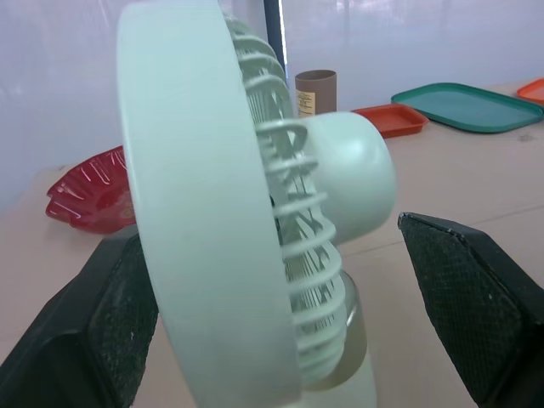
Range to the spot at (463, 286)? 2.8 inches
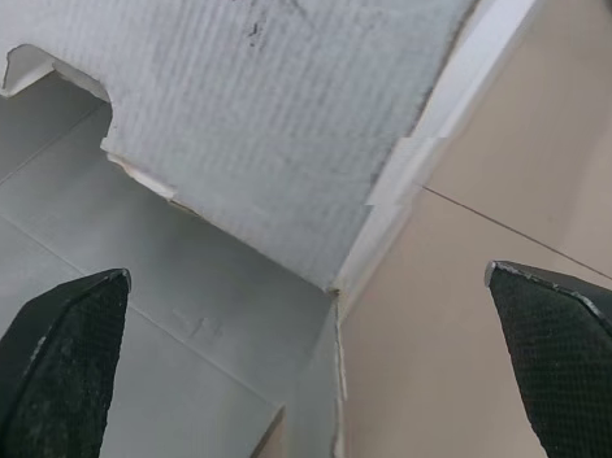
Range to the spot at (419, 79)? 2.7 inches
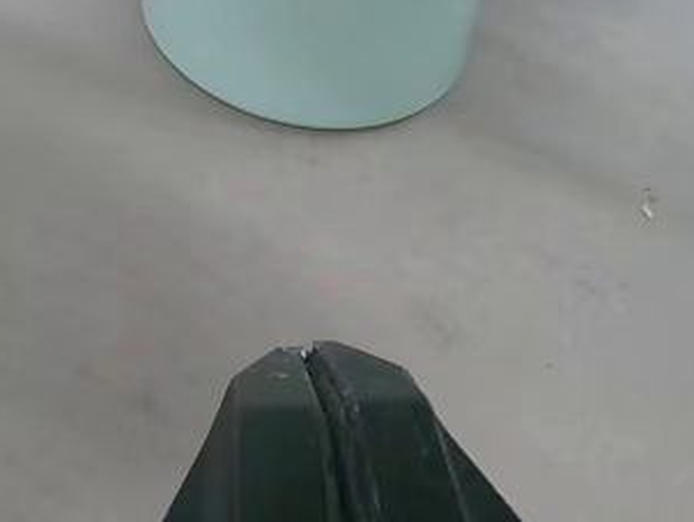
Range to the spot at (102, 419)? 5.6 inches
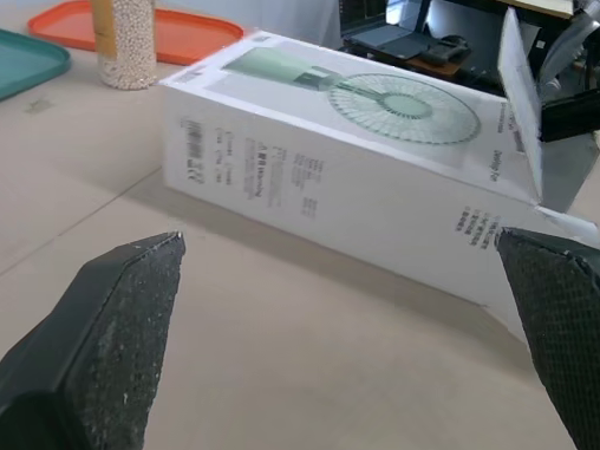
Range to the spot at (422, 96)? 13.7 inches
